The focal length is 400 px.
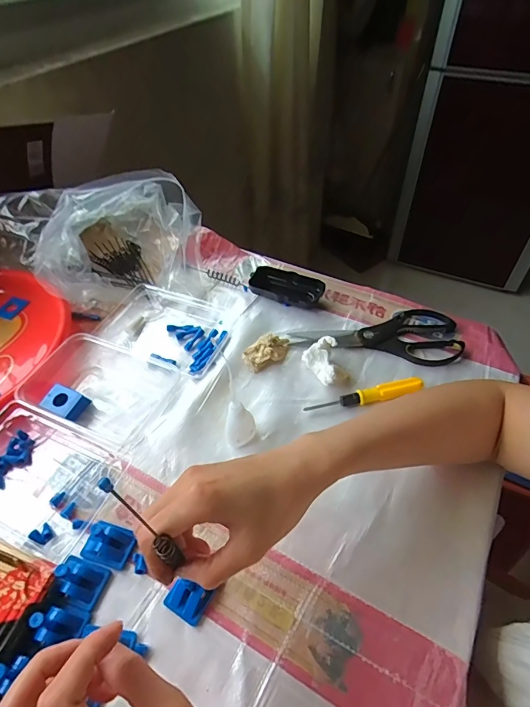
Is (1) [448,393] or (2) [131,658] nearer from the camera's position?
(2) [131,658]

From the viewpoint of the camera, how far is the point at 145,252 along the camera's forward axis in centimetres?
67.1

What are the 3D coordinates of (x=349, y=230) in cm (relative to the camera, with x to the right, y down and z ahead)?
(42.1, -61.7, 202.5)

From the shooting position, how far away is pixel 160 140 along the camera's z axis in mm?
1493

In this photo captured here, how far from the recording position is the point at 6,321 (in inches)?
23.42

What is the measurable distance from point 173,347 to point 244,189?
3.988 ft

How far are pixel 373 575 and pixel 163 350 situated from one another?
0.366 meters

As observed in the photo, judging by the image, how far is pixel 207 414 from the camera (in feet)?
1.573

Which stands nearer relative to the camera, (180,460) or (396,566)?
(396,566)

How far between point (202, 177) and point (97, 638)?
1.644 metres

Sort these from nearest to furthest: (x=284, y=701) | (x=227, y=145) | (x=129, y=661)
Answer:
(x=129, y=661) < (x=284, y=701) < (x=227, y=145)

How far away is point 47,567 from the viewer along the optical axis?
0.352 m

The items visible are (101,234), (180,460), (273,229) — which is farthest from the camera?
(273,229)

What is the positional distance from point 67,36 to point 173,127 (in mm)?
571

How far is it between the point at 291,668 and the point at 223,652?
0.182 feet

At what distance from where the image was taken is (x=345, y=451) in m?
0.313

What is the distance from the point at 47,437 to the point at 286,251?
1.548 metres

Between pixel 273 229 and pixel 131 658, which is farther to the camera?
pixel 273 229

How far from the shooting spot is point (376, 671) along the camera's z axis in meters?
0.312

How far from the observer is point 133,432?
0.465 metres

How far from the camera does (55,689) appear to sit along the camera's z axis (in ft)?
0.629

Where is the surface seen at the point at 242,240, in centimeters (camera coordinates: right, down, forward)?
(-10.2, -51.1, 183.3)

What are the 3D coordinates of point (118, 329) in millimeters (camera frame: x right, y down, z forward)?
(-212, -34, 585)
